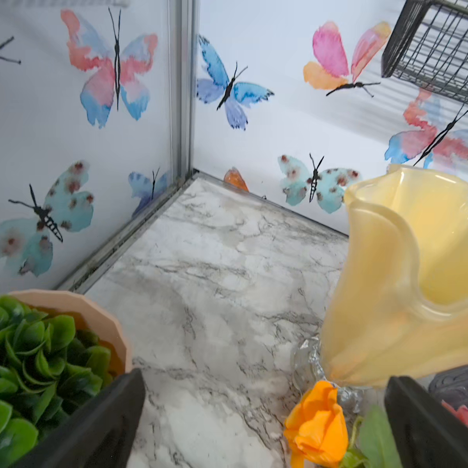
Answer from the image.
* **fingertip line-up move for the orange rose located at column 316, row 433:** 45 millimetres to the right and 157 millimetres down
* **axial distance tip to the yellow vase:** 104 millimetres
* **required lateral move for the yellow vase:** right
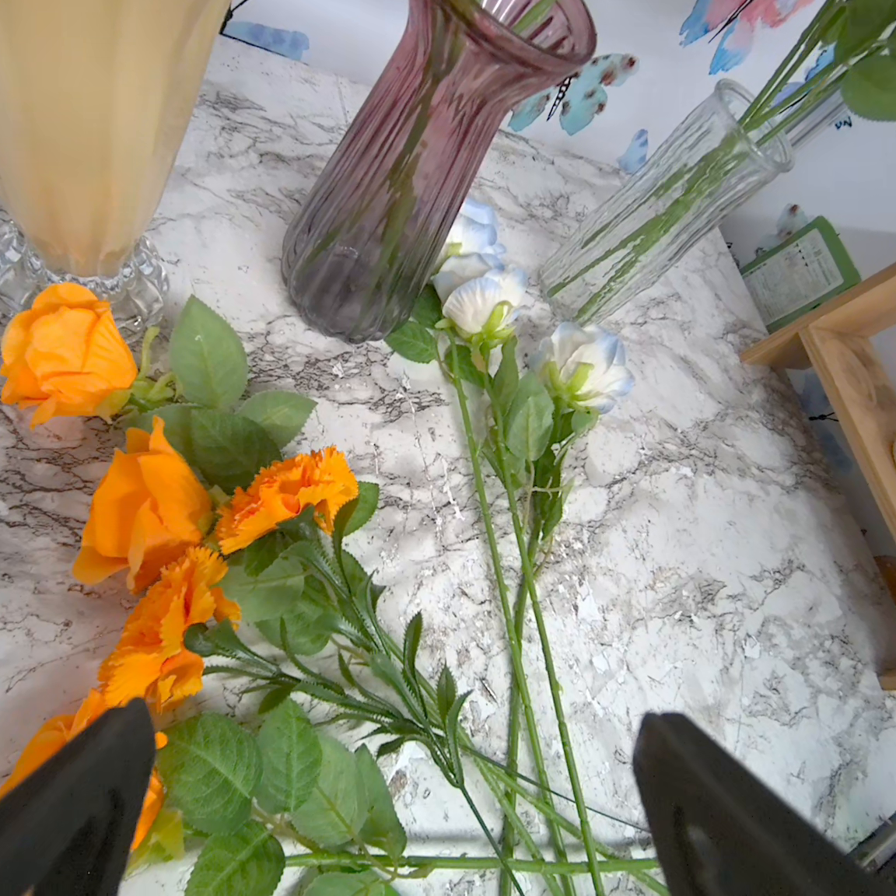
* **fingertip line-up move for the purple vase located at column 366, row 232:** 15 millimetres to the left and 50 millimetres up
* **axial distance tip to the orange marigold located at column 304, row 482:** 152 millimetres
* **required lateral move for the orange marigold located at column 304, row 482:** left
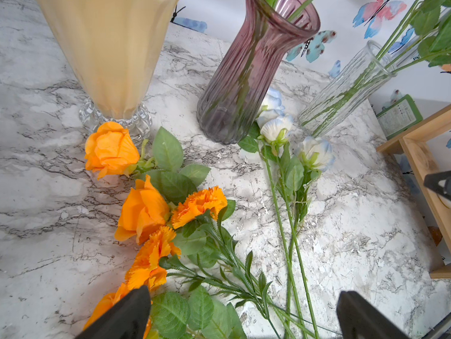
* **fingertip line-up move for the purple vase located at column 231, row 100:** 17 millimetres to the left and 55 millimetres up
* **axial distance tip to the purple vase located at column 231, row 100:** 261 millimetres
* **required lateral move for the creamy yellow vase located at column 110, row 33:** left
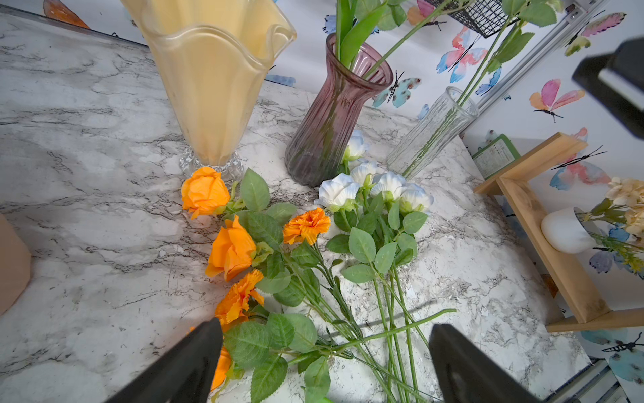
* **fingertip line-up move for the purple vase located at column 316, row 147:** 14 millimetres to the left and 1 millimetre up
* **axial distance tip to the creamy yellow vase located at column 215, row 42:** 148 millimetres
* **required lateral move for the creamy yellow vase located at column 215, row 42:** left
